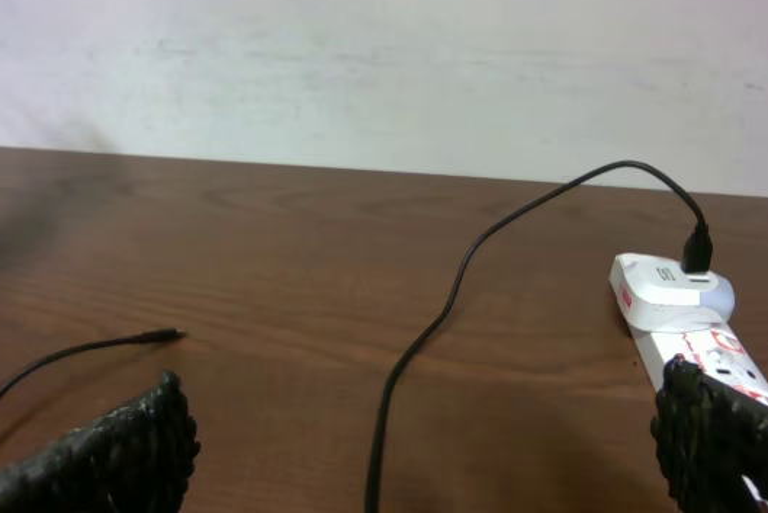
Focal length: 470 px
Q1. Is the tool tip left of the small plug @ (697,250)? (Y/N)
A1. Y

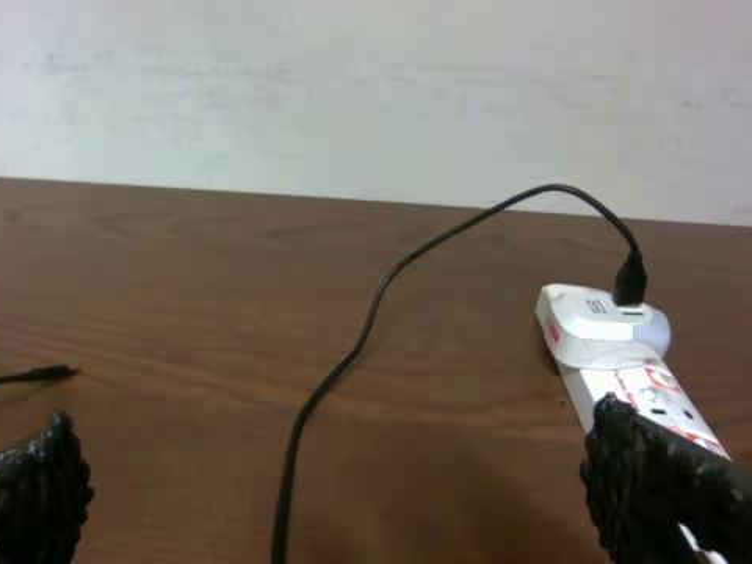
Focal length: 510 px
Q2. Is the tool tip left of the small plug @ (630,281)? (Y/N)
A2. Y

